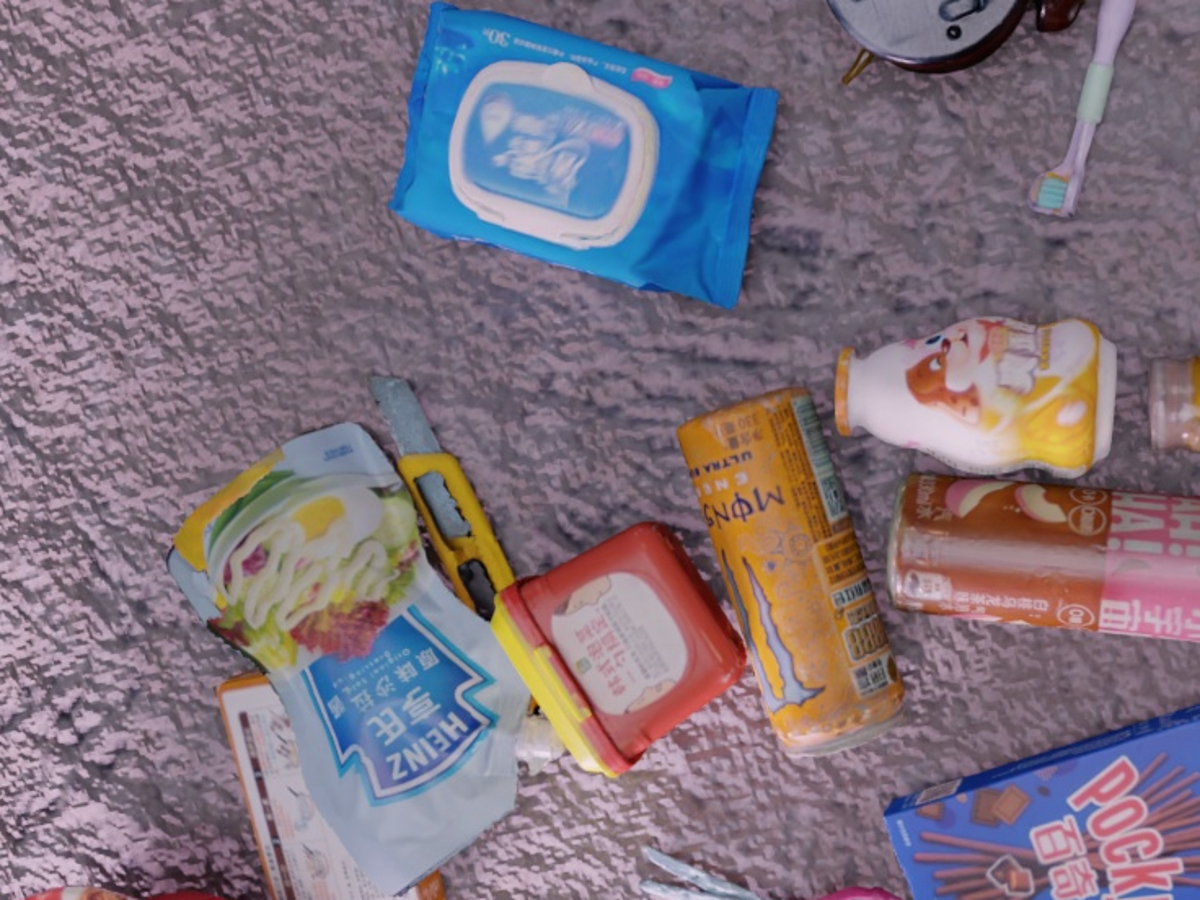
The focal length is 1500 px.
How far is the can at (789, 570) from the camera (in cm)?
61.9
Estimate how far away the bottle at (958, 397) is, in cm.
59.1
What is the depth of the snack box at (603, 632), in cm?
62.8
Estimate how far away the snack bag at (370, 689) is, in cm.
64.9
